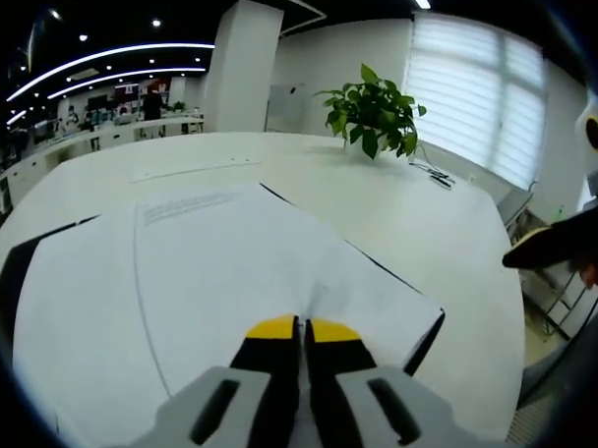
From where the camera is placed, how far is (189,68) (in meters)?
4.373

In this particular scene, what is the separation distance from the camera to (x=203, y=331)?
9.8cm

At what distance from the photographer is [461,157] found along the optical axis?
5.075ft

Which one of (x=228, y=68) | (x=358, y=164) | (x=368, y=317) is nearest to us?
(x=368, y=317)

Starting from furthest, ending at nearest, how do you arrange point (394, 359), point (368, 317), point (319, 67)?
point (319, 67) > point (368, 317) > point (394, 359)

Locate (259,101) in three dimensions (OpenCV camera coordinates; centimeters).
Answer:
(-55.9, -170.4, 248.6)

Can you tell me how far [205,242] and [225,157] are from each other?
35.6 centimetres

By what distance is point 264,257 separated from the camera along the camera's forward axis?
0.164 meters

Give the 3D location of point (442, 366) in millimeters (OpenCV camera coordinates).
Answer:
(103, 104, 95)

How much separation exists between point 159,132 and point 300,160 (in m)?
4.515

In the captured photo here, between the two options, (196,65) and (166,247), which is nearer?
(166,247)

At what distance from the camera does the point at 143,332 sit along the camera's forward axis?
0.084 m

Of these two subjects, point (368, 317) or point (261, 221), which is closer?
point (368, 317)

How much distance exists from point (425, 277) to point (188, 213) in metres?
0.262

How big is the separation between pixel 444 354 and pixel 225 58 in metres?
2.919

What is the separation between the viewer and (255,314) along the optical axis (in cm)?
11.6

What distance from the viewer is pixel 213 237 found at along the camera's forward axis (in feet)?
0.577

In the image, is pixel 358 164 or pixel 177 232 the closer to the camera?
pixel 177 232

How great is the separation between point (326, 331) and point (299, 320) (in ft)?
0.113

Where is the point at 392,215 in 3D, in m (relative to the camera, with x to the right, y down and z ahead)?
(0.150, -0.013, 0.308)

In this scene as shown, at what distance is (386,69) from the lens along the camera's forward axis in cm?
182.3

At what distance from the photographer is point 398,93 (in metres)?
0.592

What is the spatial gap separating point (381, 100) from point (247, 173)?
1.827 ft
